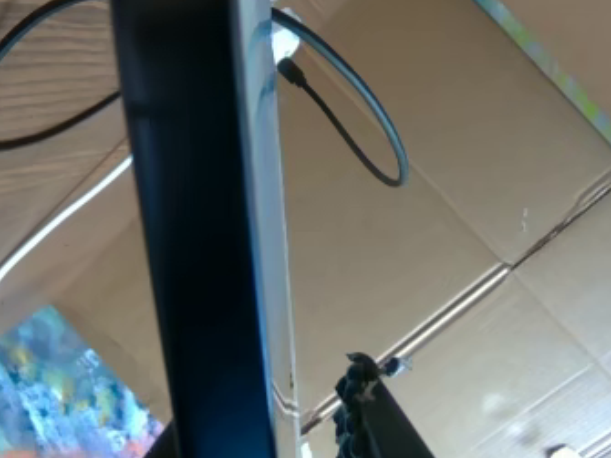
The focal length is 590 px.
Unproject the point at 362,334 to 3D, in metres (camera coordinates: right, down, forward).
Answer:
(0.086, 0.163, 0.942)

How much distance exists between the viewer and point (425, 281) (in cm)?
91.0

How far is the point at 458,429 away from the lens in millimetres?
963

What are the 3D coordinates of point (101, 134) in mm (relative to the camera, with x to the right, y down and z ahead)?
(-155, -72, 437)

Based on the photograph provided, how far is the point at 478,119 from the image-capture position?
844mm

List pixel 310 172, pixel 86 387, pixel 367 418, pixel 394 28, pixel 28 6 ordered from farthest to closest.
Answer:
pixel 86 387
pixel 310 172
pixel 394 28
pixel 28 6
pixel 367 418

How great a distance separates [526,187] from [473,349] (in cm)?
25.9

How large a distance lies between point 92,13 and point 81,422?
0.95 metres

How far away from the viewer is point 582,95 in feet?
2.65

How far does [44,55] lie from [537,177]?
735 millimetres

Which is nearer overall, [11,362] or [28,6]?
[28,6]

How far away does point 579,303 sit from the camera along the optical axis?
891 millimetres

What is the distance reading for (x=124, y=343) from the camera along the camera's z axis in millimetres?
1006

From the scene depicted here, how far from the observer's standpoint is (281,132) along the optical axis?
87.8cm

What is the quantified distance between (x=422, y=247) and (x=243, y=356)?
0.86m

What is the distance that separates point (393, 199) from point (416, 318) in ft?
0.62

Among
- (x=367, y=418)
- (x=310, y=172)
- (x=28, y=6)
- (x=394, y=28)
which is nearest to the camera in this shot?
(x=367, y=418)

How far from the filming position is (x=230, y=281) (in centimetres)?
5.2

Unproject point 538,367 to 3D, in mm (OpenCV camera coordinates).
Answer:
(348, 207, 923)

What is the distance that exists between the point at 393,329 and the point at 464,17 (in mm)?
468

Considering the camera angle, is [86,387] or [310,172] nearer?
[310,172]

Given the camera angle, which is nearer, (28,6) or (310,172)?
(28,6)

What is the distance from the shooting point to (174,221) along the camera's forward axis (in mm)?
49
